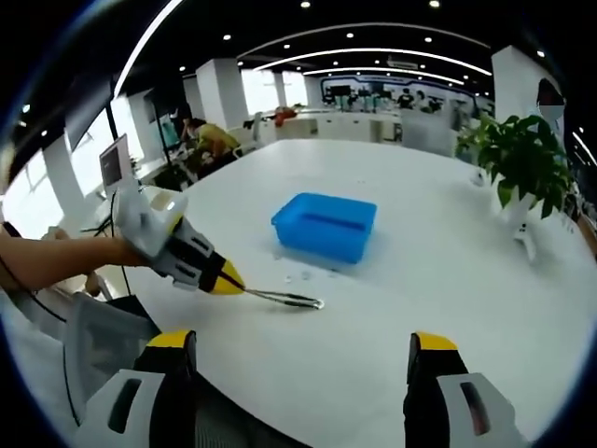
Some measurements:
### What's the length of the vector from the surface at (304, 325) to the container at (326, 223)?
approx 22.2 centimeters

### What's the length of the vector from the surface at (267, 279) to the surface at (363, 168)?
approx 52.4 centimeters

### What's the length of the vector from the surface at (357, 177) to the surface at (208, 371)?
approx 60.6 centimeters

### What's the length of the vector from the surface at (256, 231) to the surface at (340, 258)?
approx 19.5 centimeters

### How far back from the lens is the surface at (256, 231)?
Somewhere near 42.0 centimeters.

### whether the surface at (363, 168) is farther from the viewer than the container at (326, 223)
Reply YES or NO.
YES

